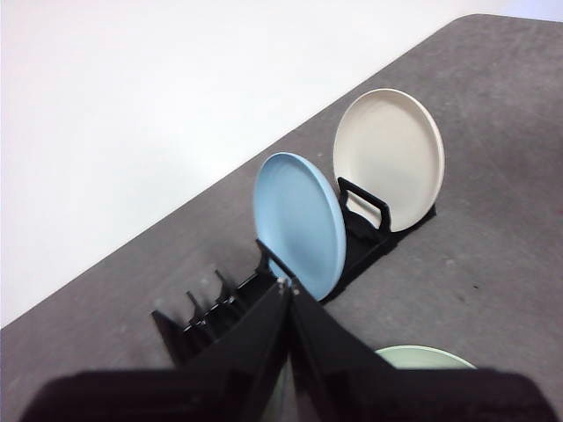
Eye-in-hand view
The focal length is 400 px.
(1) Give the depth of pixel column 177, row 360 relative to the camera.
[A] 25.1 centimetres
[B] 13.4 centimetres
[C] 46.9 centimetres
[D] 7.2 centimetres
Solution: C
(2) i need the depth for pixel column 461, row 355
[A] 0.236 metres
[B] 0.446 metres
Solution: B
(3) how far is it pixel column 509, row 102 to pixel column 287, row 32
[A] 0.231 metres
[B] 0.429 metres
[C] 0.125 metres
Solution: B
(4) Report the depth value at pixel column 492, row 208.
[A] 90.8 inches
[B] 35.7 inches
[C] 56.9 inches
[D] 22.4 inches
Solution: D
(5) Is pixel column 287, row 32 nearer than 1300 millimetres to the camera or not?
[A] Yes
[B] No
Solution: A
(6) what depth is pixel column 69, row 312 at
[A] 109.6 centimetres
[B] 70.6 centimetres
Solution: B
